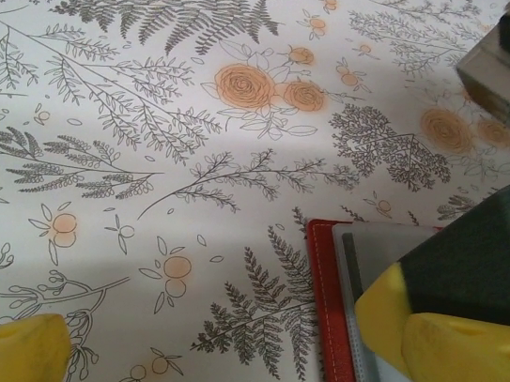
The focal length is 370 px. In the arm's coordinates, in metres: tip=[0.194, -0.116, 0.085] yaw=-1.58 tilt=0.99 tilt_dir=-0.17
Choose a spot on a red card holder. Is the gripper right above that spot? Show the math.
Red card holder: at (340, 379)
Going straight down, the gripper lands at: (209, 359)
Error right in the picture ≈ 0.057 m
Error up in the picture ≈ -0.007 m
Picture right, in the arm's axes = (cos(yaw), sin(yaw)) = (cos(-1.58), sin(-1.58)) = (-0.009, -1.000)
Picture up, in the arm's axes = (-sin(yaw), cos(yaw)) = (1.000, -0.009)
Move = error right × picture right + error up × picture up = 0.057 × (-0.009, -1.000) + (-0.007) × (1.000, -0.009) = (-0.008, -0.057) m
New position = tip + move = (0.194, -0.116) + (-0.008, -0.057) = (0.186, -0.173) m
Distance to move = √((-0.008)² + (-0.057)²) = 0.058 m
Lined up (within 0.02 m)? 0.058 ≥ 0.02, so no
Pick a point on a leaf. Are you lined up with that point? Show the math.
Leaf: at (146, 271)
Going straight down, the gripper lands at: (209, 359)
Error right in the picture ≈ -0.031 m
Error up in the picture ≈ 0.039 m
Picture right, in the arm's axes = (cos(yaw), sin(yaw)) = (cos(-1.58), sin(-1.58)) = (-0.009, -1.000)
Picture up, in the arm's axes = (-sin(yaw), cos(yaw)) = (1.000, -0.009)
Move = error right × picture right + error up × picture up = -0.031 × (-0.009, -1.000) + 0.039 × (1.000, -0.009) = (0.039, 0.031) m
New position = tip + move = (0.194, -0.116) + (0.039, 0.031) = (0.233, -0.085) m
Distance to move = √(0.039² + 0.031²) = 0.050 m
Lined up (within 0.02 m)? 0.050 ≥ 0.02, so no
